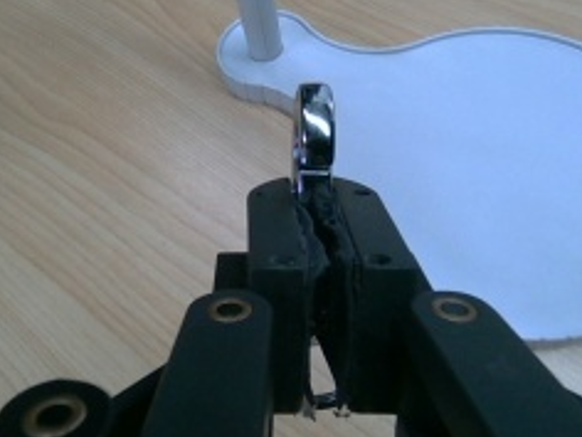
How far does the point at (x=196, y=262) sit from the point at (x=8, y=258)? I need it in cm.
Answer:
about 10.6 centimetres
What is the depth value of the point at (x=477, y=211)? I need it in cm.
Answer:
about 25.1 centimetres
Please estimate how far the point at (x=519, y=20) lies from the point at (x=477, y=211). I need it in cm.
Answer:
about 13.5 centimetres
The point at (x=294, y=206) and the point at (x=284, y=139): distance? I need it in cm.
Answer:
about 19.2 centimetres
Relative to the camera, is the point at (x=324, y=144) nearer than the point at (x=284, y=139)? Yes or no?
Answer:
yes
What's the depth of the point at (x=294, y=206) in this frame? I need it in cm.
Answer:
about 10.7 centimetres
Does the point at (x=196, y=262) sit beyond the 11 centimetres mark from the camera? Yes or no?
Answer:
yes
